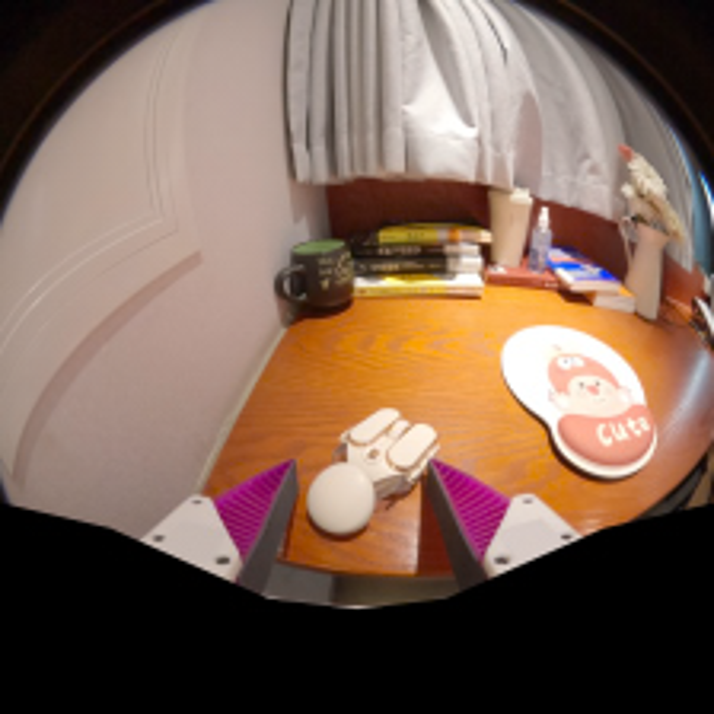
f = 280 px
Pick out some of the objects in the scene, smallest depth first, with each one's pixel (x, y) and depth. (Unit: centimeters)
1. white plastic device: [527, 530], 6.9 cm
2. white plastic device: [196, 533], 7.0 cm
3. white round object: [342, 498], 16.3 cm
4. white plastic device: [387, 447], 19.4 cm
5. white round object: [527, 355], 29.4 cm
6. black mug: [320, 275], 36.6 cm
7. white cup: [508, 211], 40.4 cm
8. clear spray bottle: [540, 250], 41.8 cm
9. book: [425, 285], 42.2 cm
10. book: [400, 262], 44.1 cm
11. book: [521, 275], 44.2 cm
12. book: [415, 234], 44.6 cm
13. book: [374, 250], 45.5 cm

